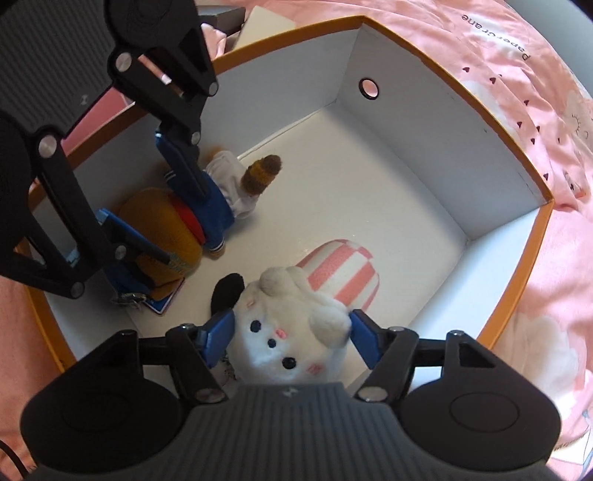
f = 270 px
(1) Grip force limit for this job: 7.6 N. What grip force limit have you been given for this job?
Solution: The grip force limit for this job is 7.6 N.
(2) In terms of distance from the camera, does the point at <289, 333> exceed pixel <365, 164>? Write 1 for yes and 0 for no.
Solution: 0
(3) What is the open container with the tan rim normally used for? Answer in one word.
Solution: Storage
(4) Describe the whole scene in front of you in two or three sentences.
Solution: A white open box with a tan rim sits on pink printed fabric, and two plush toys are inside it. One gripper is at the white plush with the pink-and-white striped part, while another reaches in from the left toward the brown and blue plush.
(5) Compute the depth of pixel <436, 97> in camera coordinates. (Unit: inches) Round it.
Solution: Estimated at 7 in.
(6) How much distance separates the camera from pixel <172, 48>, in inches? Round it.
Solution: The depth is 4 in.
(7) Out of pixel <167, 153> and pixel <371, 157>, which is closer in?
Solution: Pixel <167, 153>, it seems.
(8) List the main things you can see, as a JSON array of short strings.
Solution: ["white box with tan rim", "white plush toy with striped part", "brown and blue plush toy", "pink printed fabric", "two black grippers with blue tips"]
